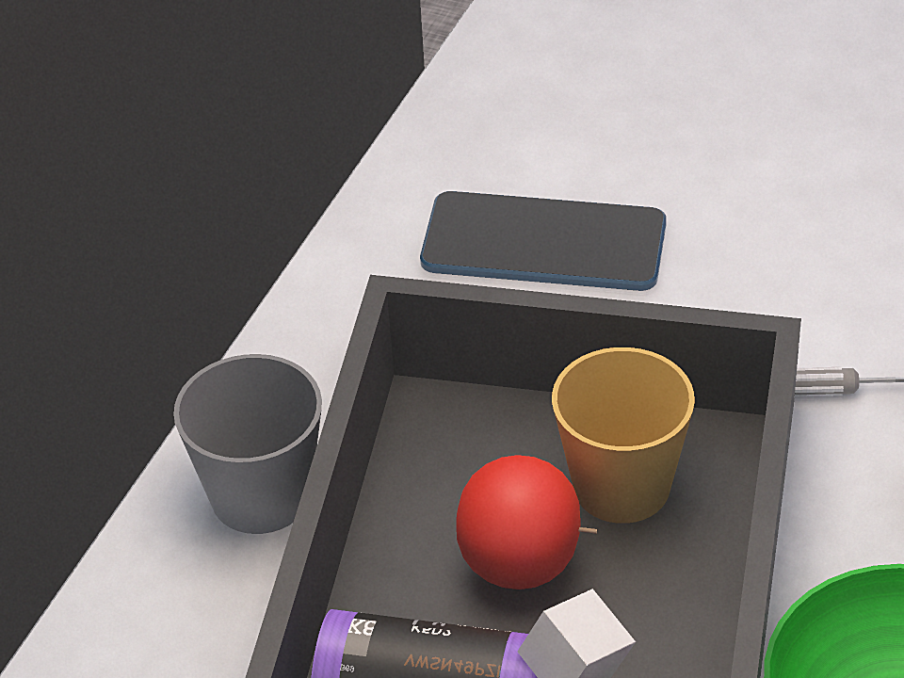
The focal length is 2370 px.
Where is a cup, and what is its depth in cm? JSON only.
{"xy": [622, 415], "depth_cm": 140.1}
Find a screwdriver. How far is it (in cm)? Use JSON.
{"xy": [832, 381], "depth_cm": 143.9}
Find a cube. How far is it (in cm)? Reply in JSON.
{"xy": [576, 640], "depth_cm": 120.3}
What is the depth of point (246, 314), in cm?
217.6
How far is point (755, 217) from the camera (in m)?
1.567
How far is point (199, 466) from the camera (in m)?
1.353
